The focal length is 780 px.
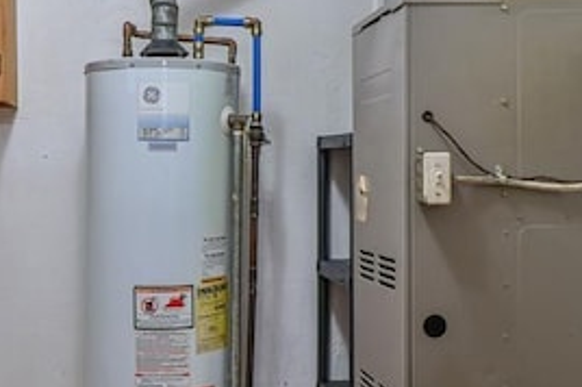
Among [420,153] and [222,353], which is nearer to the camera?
[420,153]

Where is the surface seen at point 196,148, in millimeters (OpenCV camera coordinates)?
(-261, -121, 2125)

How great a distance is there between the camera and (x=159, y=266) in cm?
210

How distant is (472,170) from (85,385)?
122cm

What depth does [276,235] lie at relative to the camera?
105 inches

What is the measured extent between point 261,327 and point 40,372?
2.49 feet

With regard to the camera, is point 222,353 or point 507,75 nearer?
point 507,75

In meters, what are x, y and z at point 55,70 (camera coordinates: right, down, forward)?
(-0.78, -0.41, 2.51)

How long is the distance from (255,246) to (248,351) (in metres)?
0.32

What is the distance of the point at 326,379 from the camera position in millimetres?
2665

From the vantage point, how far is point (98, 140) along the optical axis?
2.13 metres

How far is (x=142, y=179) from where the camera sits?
209 centimetres

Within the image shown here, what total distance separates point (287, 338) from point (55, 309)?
0.79m

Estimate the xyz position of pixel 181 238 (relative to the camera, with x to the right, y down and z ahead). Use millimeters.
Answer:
(-301, 122, 2116)

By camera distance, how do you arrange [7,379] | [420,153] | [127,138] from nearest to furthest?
1. [420,153]
2. [127,138]
3. [7,379]

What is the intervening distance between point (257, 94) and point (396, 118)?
77cm

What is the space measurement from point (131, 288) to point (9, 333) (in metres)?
0.66

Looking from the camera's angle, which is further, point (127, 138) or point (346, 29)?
point (346, 29)

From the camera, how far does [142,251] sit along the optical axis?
2094 millimetres

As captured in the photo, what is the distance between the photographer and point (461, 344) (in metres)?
1.75

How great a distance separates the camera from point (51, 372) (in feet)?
8.22

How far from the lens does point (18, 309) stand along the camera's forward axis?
249 cm

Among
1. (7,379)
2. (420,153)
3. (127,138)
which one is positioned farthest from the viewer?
(7,379)
